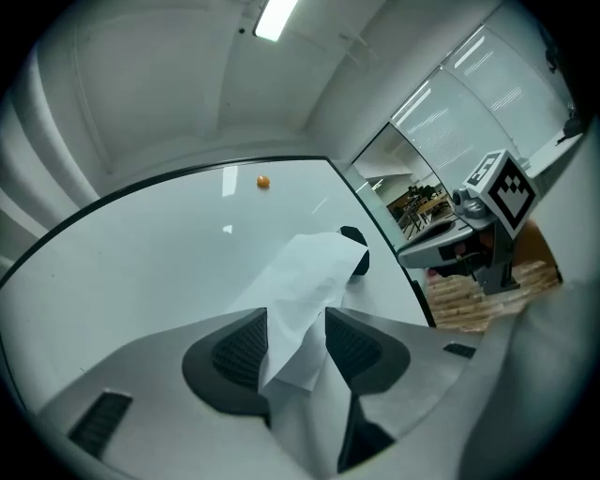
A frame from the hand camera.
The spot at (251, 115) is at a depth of 158.0 centimetres.
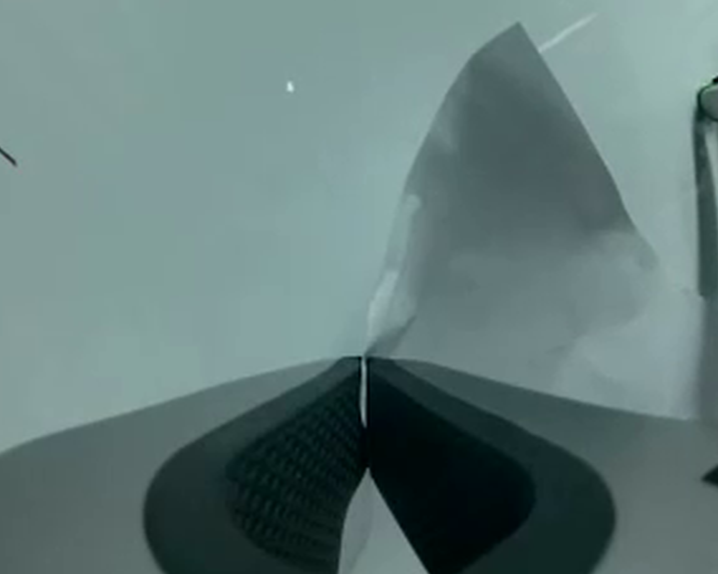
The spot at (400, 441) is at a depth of 10.4 centimetres.
